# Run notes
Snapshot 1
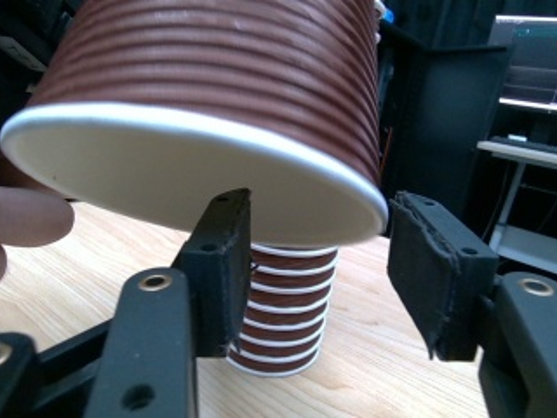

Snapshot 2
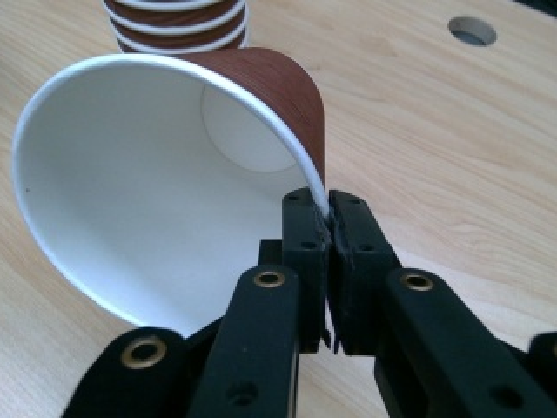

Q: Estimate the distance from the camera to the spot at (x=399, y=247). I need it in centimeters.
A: approx. 24.7 cm
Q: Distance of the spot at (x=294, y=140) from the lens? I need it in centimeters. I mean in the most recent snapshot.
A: approx. 8.9 cm
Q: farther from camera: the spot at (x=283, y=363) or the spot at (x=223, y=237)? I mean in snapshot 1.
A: the spot at (x=283, y=363)
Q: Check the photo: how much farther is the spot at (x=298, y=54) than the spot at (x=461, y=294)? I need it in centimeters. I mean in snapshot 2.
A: approx. 11.0 cm
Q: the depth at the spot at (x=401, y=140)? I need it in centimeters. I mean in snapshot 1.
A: approx. 193.3 cm
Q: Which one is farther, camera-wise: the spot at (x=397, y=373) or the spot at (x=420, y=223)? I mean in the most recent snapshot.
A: the spot at (x=420, y=223)
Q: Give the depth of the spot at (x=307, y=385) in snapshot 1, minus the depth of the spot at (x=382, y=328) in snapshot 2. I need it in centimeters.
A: 19.9 cm
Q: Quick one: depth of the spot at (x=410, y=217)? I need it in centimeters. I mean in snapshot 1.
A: approx. 9.6 cm
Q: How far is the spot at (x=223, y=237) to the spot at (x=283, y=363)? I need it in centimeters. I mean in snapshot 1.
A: approx. 22.8 cm
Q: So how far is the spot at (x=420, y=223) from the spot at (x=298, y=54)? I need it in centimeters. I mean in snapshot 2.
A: approx. 19.0 cm
